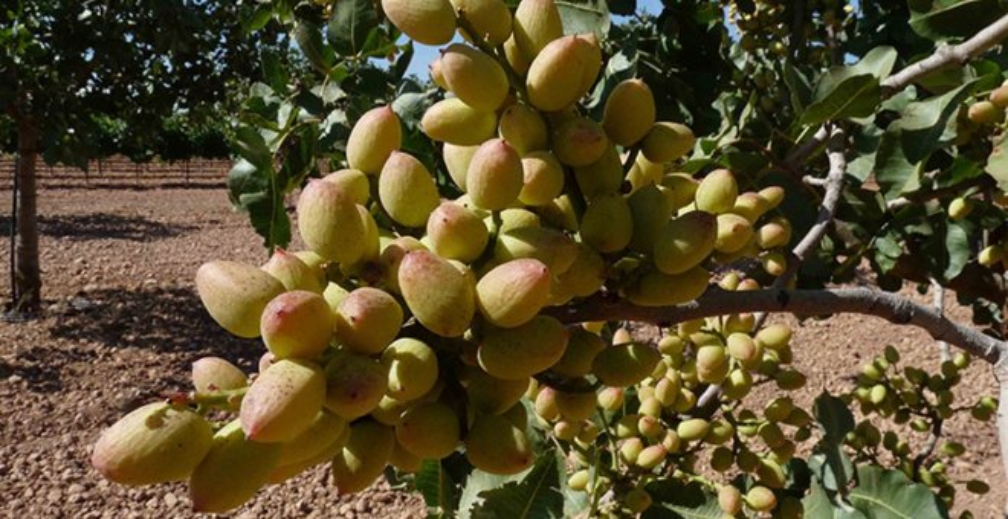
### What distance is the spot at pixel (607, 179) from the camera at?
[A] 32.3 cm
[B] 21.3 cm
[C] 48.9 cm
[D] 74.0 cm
C

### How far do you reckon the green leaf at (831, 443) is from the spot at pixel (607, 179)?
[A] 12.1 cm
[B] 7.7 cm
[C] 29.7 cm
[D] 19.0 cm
C

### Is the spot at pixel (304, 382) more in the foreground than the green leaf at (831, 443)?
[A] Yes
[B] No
A

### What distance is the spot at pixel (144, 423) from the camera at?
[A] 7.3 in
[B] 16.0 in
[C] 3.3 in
B

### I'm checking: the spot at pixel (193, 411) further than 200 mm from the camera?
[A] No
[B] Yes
B

